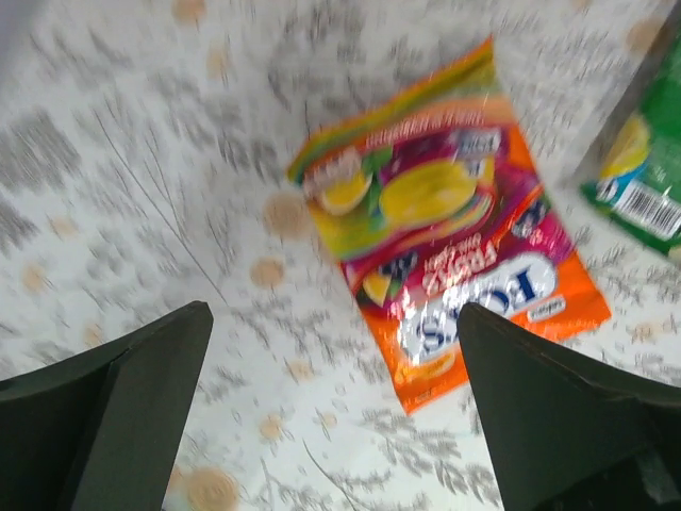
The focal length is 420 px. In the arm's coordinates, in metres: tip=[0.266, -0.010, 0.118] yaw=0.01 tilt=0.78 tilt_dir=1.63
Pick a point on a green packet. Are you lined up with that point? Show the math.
Green packet: at (636, 188)
Where the gripper would land if it went straight down: (344, 276)
Offset right in the image ≈ 0.157 m
Offset up in the image ≈ 0.051 m
Image right, in the arm's axes = (cos(yaw), sin(yaw)) = (cos(0.01), sin(0.01)) = (1.000, 0.010)
Image up, in the arm's axes = (-sin(yaw), cos(yaw)) = (-0.010, 1.000)
Move = offset right × image right + offset up × image up = 0.157 × (1.000, 0.010) + 0.051 × (-0.010, 1.000) = (0.156, 0.053) m
Target = tip + move = (0.266, -0.010) + (0.156, 0.053) = (0.422, 0.043) m
Length of the move = √(0.156² + 0.053²) = 0.165 m
Lined up (within 0.02 m)? 0.165 ≥ 0.02, so no
